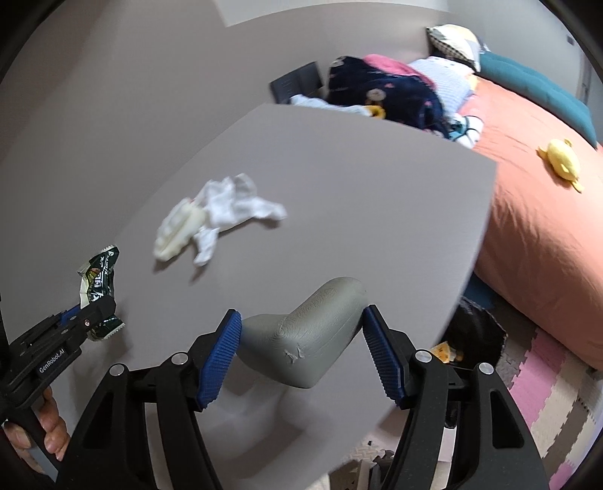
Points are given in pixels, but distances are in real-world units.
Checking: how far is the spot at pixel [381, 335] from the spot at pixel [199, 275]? 21.9 centimeters
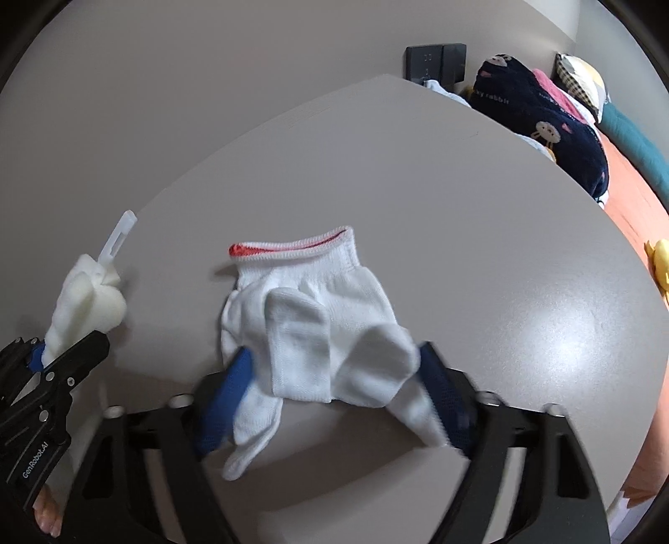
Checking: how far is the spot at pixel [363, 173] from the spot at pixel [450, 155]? 7.9 centimeters
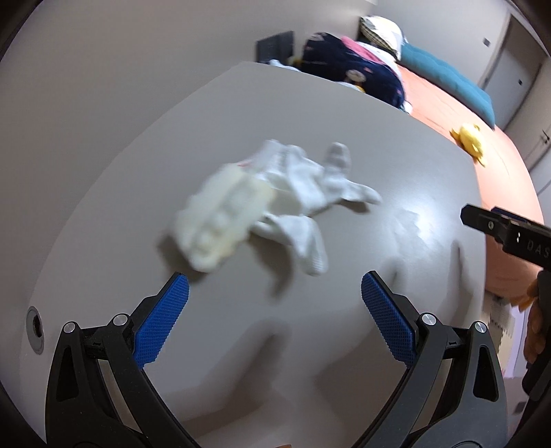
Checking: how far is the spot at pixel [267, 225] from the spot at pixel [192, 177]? 10.5 centimeters
